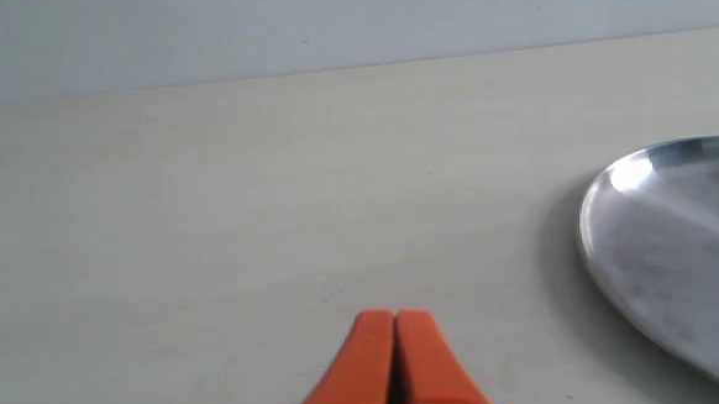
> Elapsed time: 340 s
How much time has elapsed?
340 seconds
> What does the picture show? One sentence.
A robot gripper's orange-red fingers point over a pale tabletop with a shiny silver, plate-like object at the right.
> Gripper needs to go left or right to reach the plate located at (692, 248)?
right
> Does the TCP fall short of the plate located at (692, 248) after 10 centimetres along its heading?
yep
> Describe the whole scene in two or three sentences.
A light, wood-toned tabletop fills most of the view, with a plain pale surface behind it. A round, shiny silver dish or tray is partly visible at the right edge. Two orange-red gripper fingers show at the bottom, and the rest of the table is empty.
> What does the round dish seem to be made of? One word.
Metal
